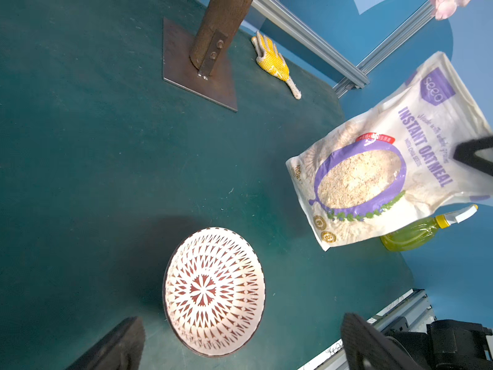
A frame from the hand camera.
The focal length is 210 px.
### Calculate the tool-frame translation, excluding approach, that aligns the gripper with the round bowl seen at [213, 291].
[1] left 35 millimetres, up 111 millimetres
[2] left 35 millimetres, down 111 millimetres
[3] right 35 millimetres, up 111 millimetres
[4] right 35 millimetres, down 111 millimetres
2

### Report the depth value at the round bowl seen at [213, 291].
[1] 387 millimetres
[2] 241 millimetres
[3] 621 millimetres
2

